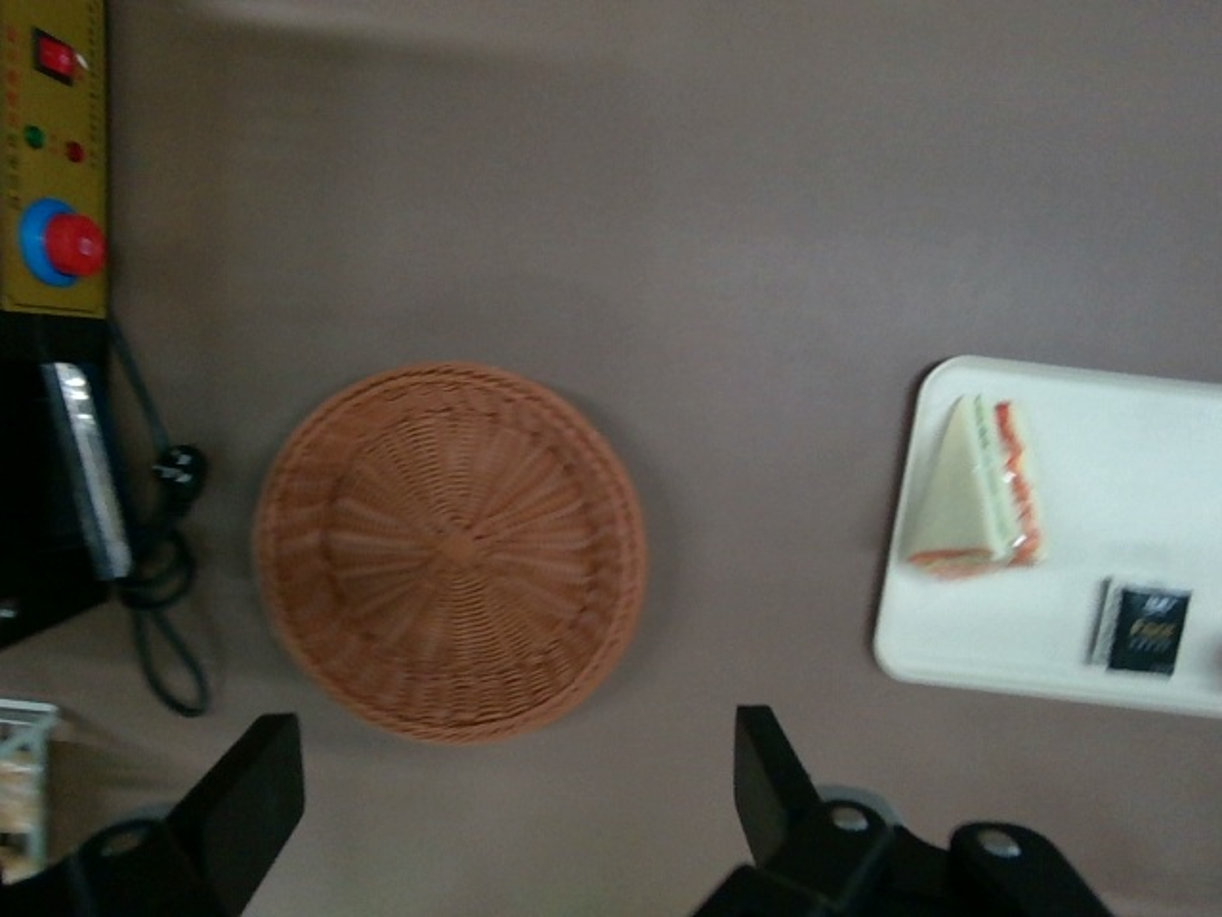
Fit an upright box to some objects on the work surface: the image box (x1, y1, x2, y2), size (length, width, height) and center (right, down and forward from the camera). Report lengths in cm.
- round wicker basket: [256, 363, 645, 743], [28.4, 28.2, 5.5], [-12.0, 7.3, 58.2] cm

